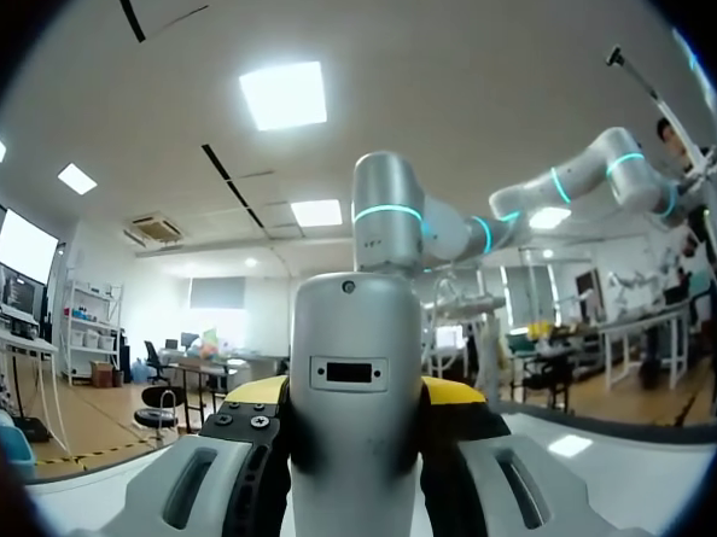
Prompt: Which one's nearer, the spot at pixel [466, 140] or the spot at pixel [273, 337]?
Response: The spot at pixel [466, 140].

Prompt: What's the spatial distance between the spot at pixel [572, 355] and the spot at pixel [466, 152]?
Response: ~2.15 m.

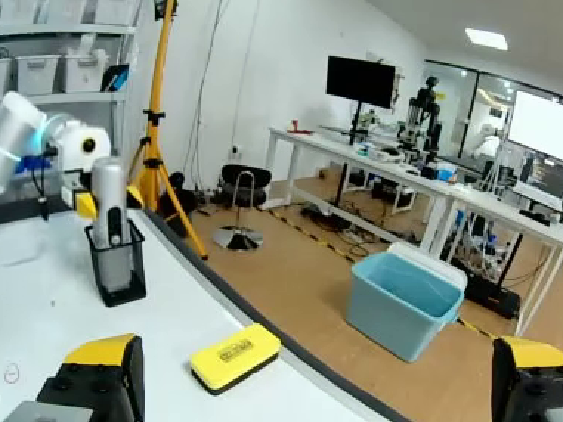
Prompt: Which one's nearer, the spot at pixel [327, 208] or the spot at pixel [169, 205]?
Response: The spot at pixel [169, 205].

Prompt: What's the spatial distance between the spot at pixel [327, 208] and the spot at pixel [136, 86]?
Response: ~1.95 m.

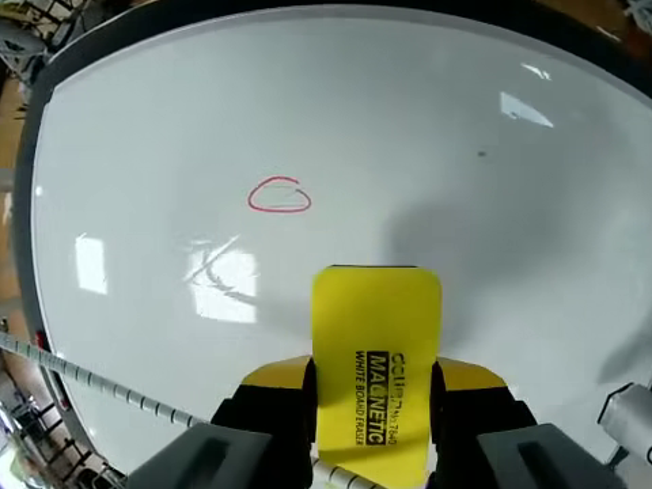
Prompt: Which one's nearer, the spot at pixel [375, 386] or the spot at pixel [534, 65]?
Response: The spot at pixel [375, 386].

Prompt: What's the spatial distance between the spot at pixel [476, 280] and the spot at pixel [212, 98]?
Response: ~0.24 m.

